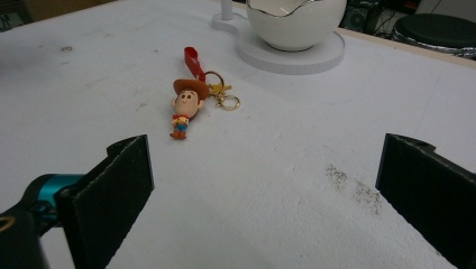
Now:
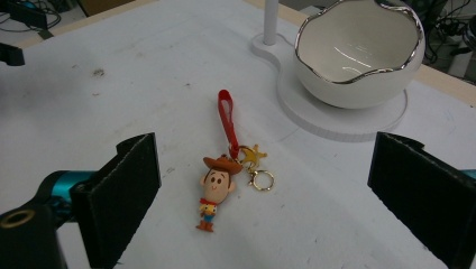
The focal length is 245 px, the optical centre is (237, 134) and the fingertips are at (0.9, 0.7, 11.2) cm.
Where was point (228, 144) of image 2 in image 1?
[195, 77]
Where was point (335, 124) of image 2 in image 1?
[288, 61]
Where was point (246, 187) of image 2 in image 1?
[214, 109]
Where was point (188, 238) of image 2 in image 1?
[163, 146]
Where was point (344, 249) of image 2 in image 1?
[305, 138]
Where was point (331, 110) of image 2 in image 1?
[284, 53]
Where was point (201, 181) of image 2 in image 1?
[172, 103]
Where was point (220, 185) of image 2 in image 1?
[190, 100]
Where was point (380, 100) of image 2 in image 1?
[320, 33]
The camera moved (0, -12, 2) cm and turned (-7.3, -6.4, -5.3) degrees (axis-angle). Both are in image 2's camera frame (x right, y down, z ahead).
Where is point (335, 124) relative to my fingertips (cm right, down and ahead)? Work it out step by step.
Match in image 1: (288, 61)
Lens distortion: small
Corrected for the turn = (288, 61) rotated by (7.3, 6.4, 5.3) degrees = (329, 29)
Shift in y = 29 − 124 = -95 px
Pixels from centre = 29 − 134 = -105 px
Depth = (focal length × move down − pixels from centre × move ahead) / shift = (245 × (-12) − (-105) × 2) / (-95) = (-2940 − (-210)) / (-95) = -2730 / (-95) = 28.7 cm
Right of the camera = (x − centre x) × depth / focal length = (335 − 237) × 28.7 / 245 = 11.5 cm
Down from the camera = (y − centre y) × depth / focal length = (124 − 134) × 28.7 / 245 = -1.2 cm
From the fingertips = (right, down, depth) − fingertips = (11.5, -1.2, 28.7) − (0.9, 0.7, 11.2) = (10.6, -1.9, 17.5) cm
Between the fingers? no
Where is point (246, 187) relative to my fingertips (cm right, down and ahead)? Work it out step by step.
Match in image 1: (214, 109)
Lens distortion: small
Corrected for the turn = (214, 109) rotated by (7.3, 6.4, 5.3) degrees = (245, 76)
Shift in y = 76 − 187 = -111 px
Pixels from centre = 76 − 134 = -58 px
Depth = (focal length × move down − pixels from centre × move ahead) / shift = (245 × (-12) − (-58) × 2) / (-111) = (-2940 − (-116)) / (-111) = -2824 / (-111) = 25.4 cm
Right of the camera = (x − centre x) × depth / focal length = (246 − 237) × 25.4 / 245 = 0.9 cm
Down from the camera = (y − centre y) × depth / focal length = (187 − 134) × 25.4 / 245 = 5.5 cm
From the fingertips = (right, down, depth) − fingertips = (0.9, 5.5, 25.4) − (0.9, 0.7, 11.2) = (0.0, 4.8, 14.2) cm
Between the fingers? no
